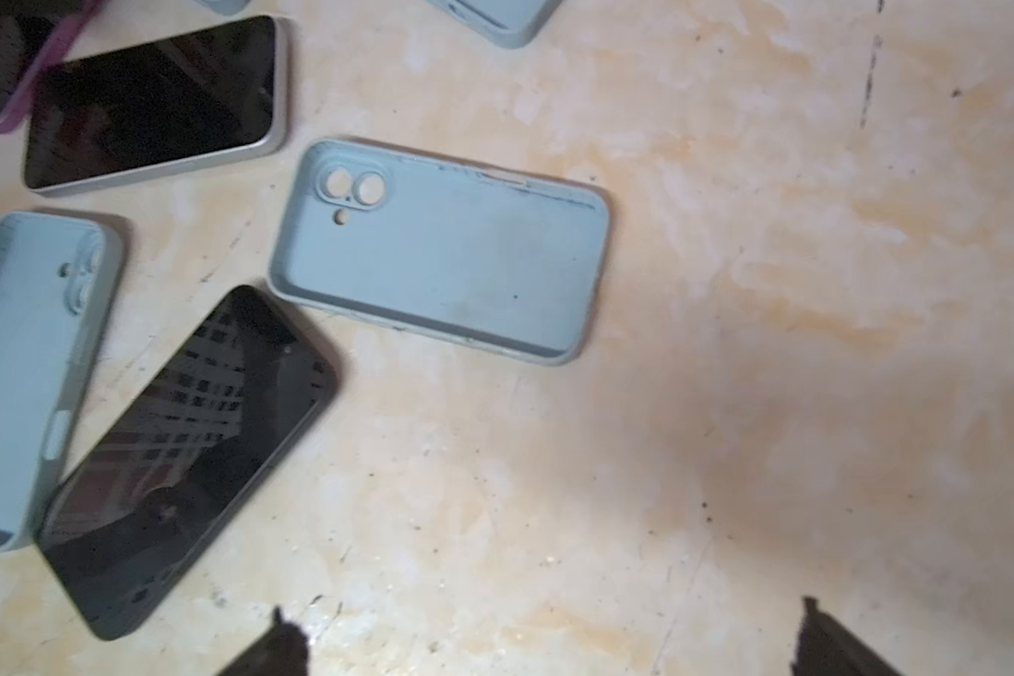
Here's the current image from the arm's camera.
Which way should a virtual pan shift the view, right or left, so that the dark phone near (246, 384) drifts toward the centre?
left
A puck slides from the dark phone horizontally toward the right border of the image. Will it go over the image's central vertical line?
yes
